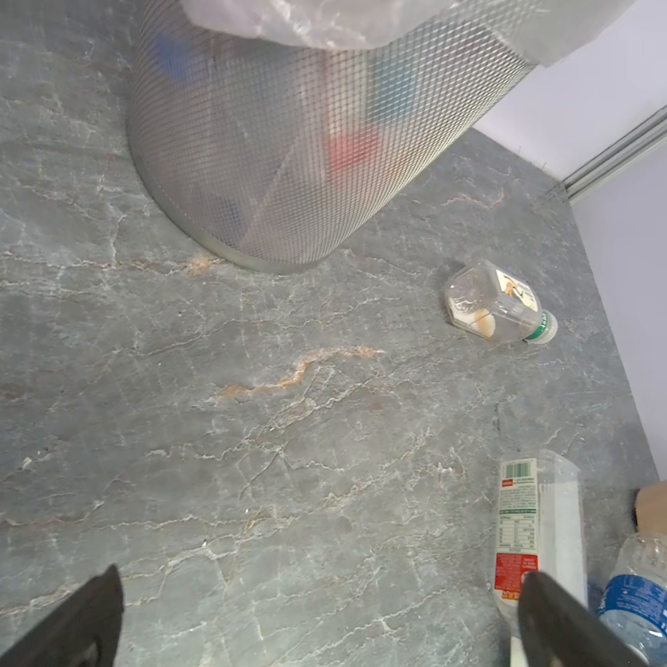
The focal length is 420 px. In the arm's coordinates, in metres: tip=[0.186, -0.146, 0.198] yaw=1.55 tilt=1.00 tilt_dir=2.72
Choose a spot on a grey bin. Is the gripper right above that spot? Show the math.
Grey bin: pixel (278, 140)
Where the gripper would land: (135, 580)
Error right in the image: about 0.022 m
Error up in the image: about 0.215 m
Image right, in the arm's axes = (cos(yaw), sin(yaw)) = (cos(1.55), sin(1.55)) = (0.021, 1.000)
Image up, in the arm's axes = (-sin(yaw), cos(yaw)) = (-1.000, 0.021)
Move = error right * image right + error up * image up = 0.022 * (0.021, 1.000) + 0.215 * (-1.000, 0.021) = (-0.215, 0.027) m
Target = tip + move = (0.186, -0.146) + (-0.215, 0.027) = (-0.029, -0.119) m
Length of the move = sqrt((-0.215)^2 + 0.027^2) = 0.217 m
Lined up (within 0.02 m)? 0.217 >= 0.02, so no
